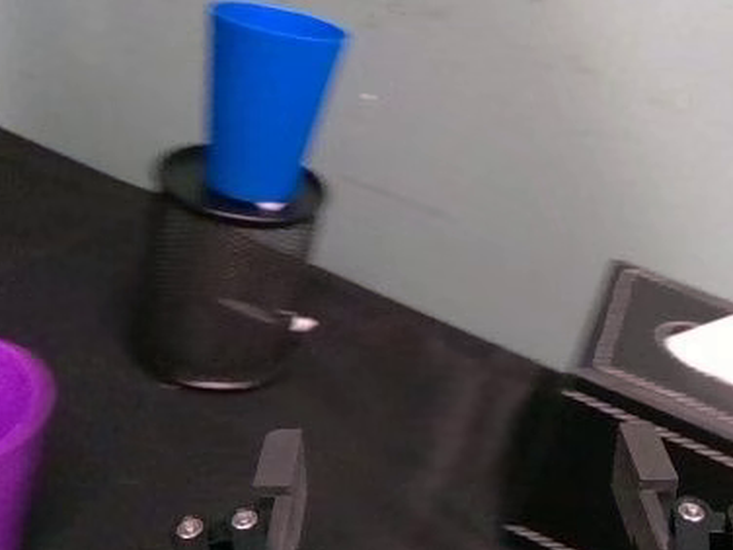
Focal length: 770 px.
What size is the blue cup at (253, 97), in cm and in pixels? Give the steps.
Real span ≈ 9.4 cm
Edge pixels: (222, 194), (282, 9)
Span in pixels = √((282 − 222)² + (194 − 9)²) = 194 px
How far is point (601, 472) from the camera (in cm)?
30.1
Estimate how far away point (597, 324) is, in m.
0.332
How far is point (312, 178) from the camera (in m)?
0.396
